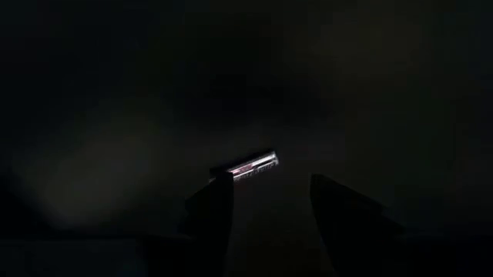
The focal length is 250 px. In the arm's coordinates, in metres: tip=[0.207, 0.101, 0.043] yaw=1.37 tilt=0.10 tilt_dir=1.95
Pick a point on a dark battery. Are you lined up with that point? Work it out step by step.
Dark battery: pixel (250, 166)
Where the gripper would land: (257, 146)
Error right in the image: about -0.004 m
Error up in the image: about -0.013 m
Image right, in the arm's axes = (cos(yaw), sin(yaw)) = (cos(1.37), sin(1.37)) = (0.199, 0.980)
Image up, in the arm's axes = (-sin(yaw), cos(yaw)) = (-0.980, 0.199)
Move = error right * image right + error up * image up = -0.004 * (0.199, 0.980) + (-0.013) * (-0.980, 0.199) = (0.012, -0.007) m
Goal = tip + move = (0.207, 0.101) + (0.012, -0.007) = (0.219, 0.094) m
Distance to move = sqrt(0.012^2 + (-0.007)^2) = 0.014 m
Lined up (within 0.02 m)? 0.014 < 0.02, so yes
